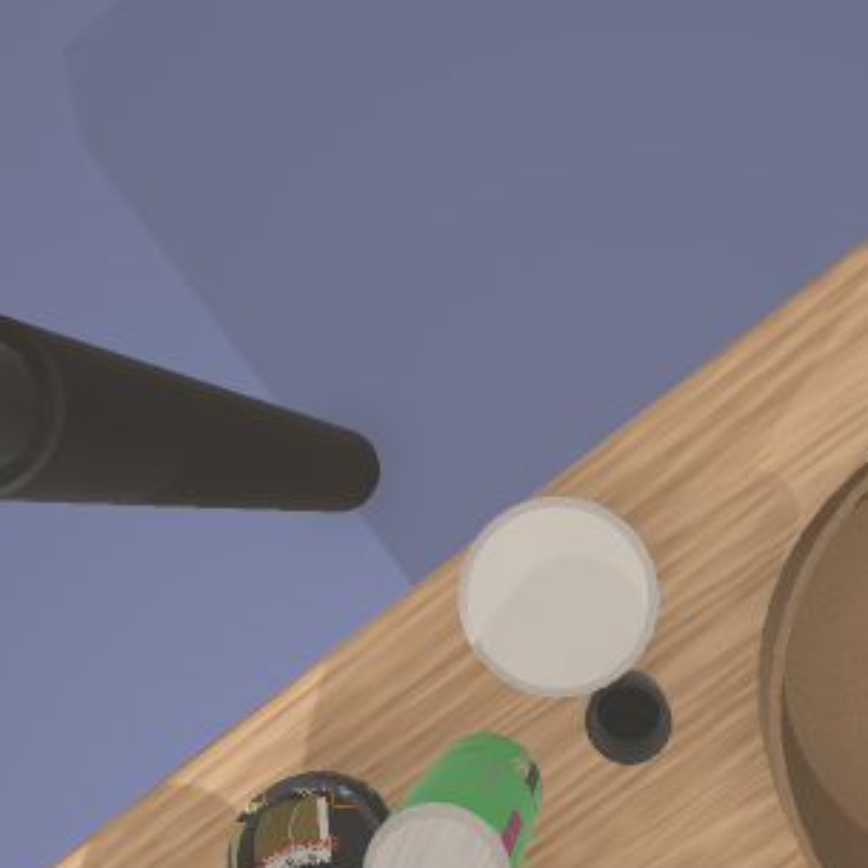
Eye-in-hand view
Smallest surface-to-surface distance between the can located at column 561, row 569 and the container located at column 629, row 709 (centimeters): 0.8
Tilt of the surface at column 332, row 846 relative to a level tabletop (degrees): 0
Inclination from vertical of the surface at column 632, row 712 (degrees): 90
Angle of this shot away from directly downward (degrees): 12
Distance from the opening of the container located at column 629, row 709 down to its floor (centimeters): 3.1
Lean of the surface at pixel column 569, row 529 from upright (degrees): 90
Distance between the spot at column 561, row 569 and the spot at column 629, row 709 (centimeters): 12.7
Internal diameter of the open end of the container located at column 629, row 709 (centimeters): 3.1
